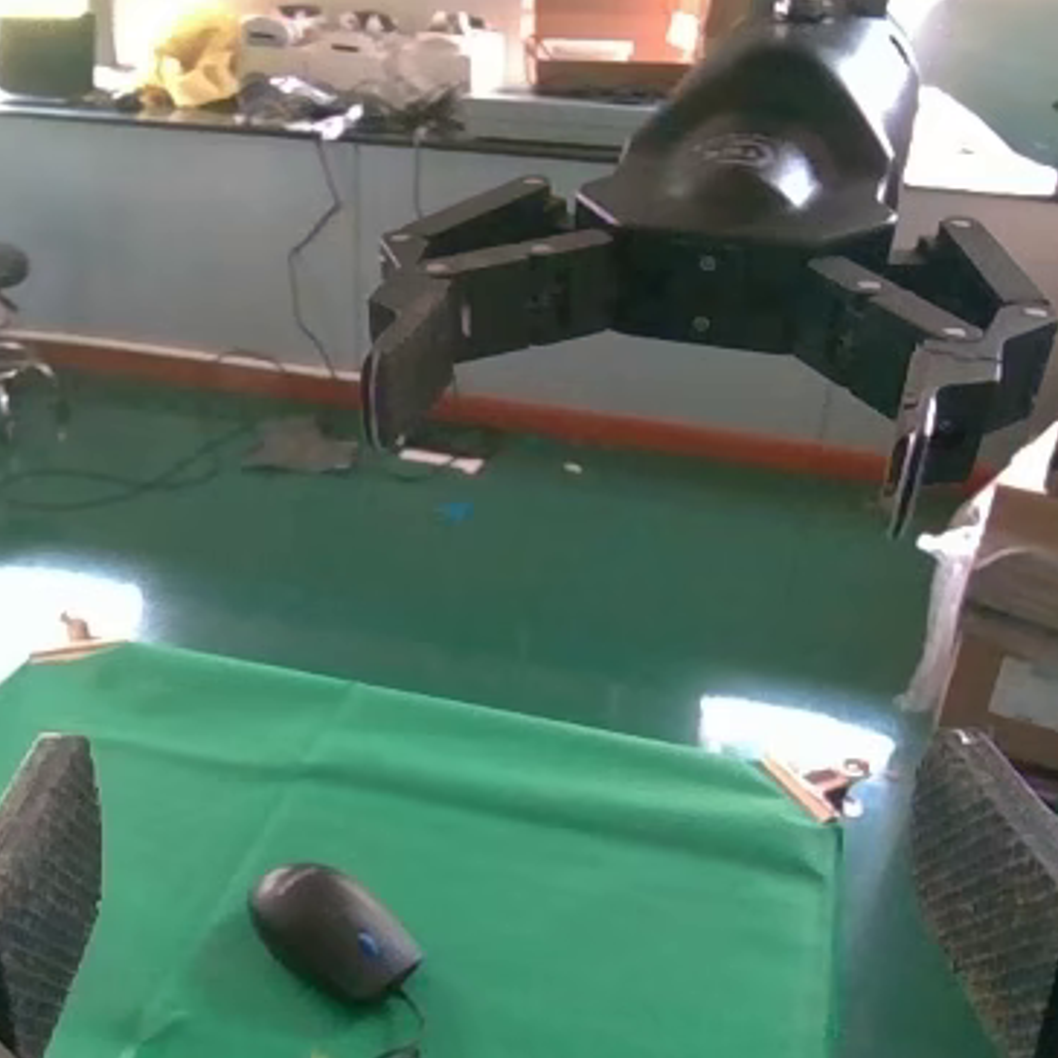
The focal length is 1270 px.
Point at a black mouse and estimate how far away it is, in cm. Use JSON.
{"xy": [338, 937], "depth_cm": 71.9}
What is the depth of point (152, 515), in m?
1.86
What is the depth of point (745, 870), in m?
0.82
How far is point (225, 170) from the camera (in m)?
2.25
